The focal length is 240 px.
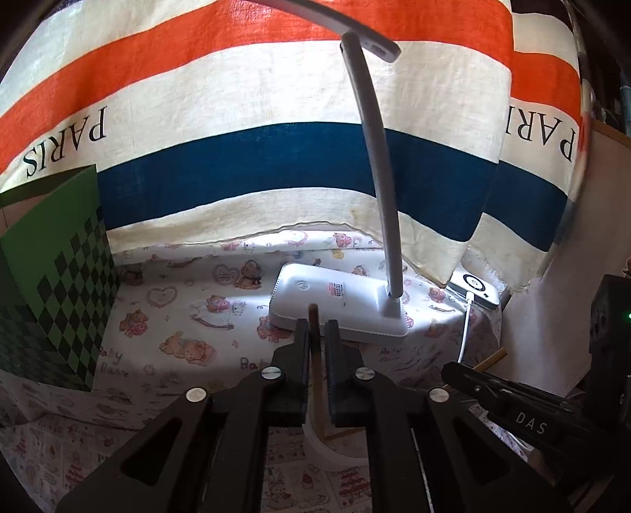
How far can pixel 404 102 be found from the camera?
0.14 meters

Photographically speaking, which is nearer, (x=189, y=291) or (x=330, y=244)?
(x=189, y=291)

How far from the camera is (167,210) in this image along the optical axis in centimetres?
19.7

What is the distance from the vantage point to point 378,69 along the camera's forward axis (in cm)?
12.9

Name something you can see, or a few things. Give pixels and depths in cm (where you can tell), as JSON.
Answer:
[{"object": "thin brown wooden chopstick", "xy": [314, 315]}, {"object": "white cup", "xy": [335, 450], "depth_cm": 15.4}, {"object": "teddy-print cloth", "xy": [177, 315], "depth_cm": 19.1}, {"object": "green checkered box", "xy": [55, 284]}]

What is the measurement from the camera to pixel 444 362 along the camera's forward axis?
31.2 cm

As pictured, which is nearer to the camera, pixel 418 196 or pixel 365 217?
pixel 418 196

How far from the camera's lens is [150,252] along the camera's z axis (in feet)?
0.67

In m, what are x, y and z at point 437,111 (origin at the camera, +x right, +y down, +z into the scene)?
(0.083, -0.102, 0.123)

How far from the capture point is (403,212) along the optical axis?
182 millimetres

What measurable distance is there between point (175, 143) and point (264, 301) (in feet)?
0.57

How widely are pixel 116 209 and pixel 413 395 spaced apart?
27.2 cm

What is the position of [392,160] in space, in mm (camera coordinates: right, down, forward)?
(61, -80, 168)

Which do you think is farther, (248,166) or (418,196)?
(248,166)

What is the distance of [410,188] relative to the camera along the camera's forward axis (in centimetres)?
16.8

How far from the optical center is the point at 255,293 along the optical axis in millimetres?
238

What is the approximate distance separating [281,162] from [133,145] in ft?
0.48

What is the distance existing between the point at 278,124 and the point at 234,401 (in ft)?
0.65
